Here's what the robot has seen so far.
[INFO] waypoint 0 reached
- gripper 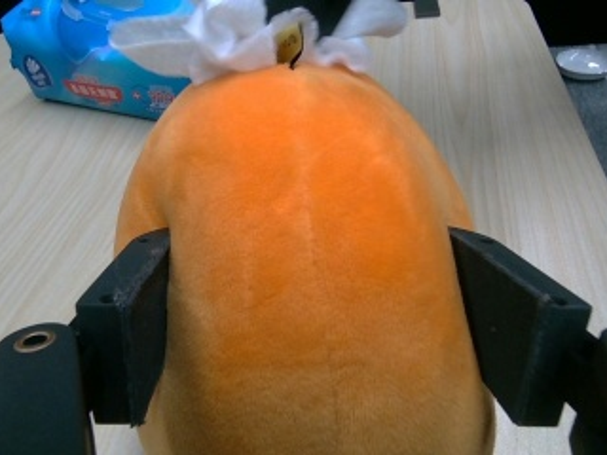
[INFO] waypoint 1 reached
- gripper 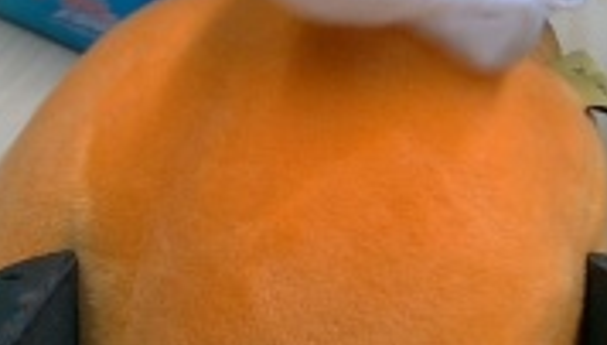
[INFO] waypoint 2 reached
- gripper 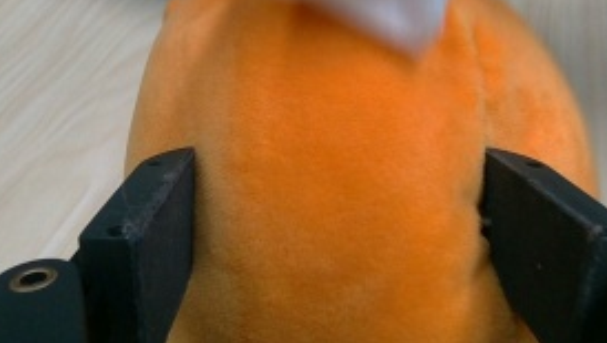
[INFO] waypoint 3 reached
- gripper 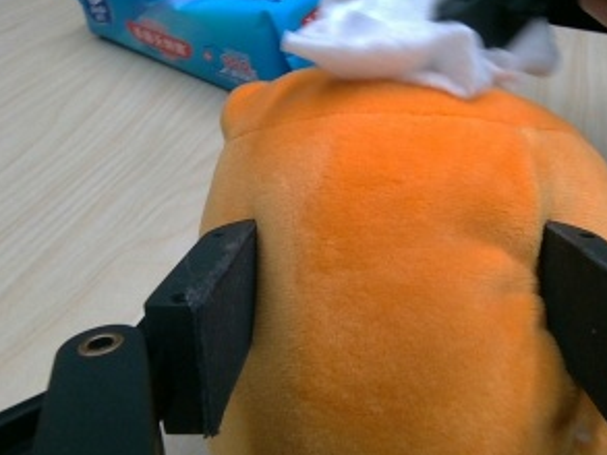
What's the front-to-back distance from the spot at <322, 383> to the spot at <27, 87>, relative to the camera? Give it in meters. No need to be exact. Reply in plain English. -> It's 0.24 m farther away.
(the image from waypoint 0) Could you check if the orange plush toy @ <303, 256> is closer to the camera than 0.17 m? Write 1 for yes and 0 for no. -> 1
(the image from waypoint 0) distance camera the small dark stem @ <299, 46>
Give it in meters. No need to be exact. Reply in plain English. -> It's about 0.10 m away.
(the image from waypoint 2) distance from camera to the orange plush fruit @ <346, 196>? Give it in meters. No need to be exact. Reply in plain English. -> Looks like 0.08 m.
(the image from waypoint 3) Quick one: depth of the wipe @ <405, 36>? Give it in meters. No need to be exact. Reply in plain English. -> That's 0.09 m.
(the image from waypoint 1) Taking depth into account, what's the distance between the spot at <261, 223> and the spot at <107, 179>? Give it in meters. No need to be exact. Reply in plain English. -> Close to 0.02 m.
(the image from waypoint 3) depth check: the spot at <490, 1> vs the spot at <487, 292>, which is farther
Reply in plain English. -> The spot at <490, 1>, I'd say.
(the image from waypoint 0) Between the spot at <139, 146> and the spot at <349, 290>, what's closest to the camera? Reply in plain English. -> The spot at <349, 290>.
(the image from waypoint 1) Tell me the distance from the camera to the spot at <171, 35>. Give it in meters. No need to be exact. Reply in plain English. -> 0.10 m.
